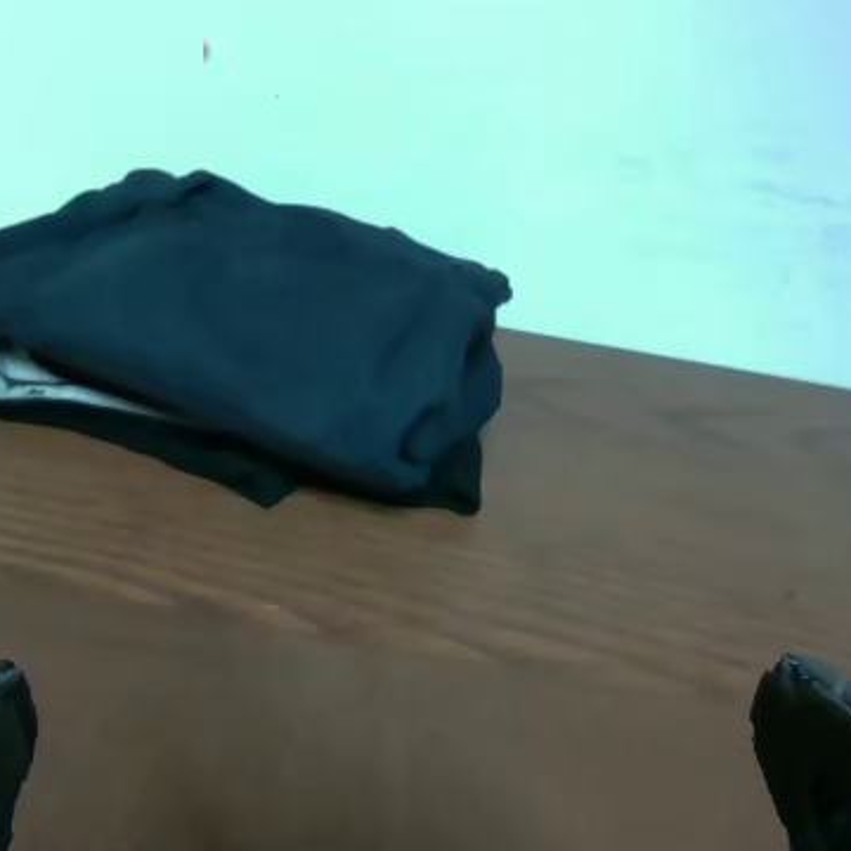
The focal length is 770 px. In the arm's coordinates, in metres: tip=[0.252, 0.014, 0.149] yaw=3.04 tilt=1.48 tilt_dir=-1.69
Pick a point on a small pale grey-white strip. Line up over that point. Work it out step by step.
Small pale grey-white strip: at (53, 386)
Where the gripper would land: below the picture
Error right in the picture ≈ -0.156 m
Error up in the picture ≈ 0.283 m
Picture right, in the arm's axes = (cos(yaw), sin(yaw)) = (cos(3.04), sin(3.04)) = (-0.995, 0.101)
Picture up, in the arm's axes = (-sin(yaw), cos(yaw)) = (-0.101, -0.995)
Move = error right × picture right + error up × picture up = -0.156 × (-0.995, 0.101) + 0.283 × (-0.101, -0.995) = (0.127, -0.297) m
Goal = tip + move = (0.252, 0.014) + (0.127, -0.297) = (0.379, -0.283) m
Distance to move = √(0.127² + (-0.297)²) = 0.323 m
Lined up before moving (within 0.02 m)? 0.323 ≥ 0.02, so no
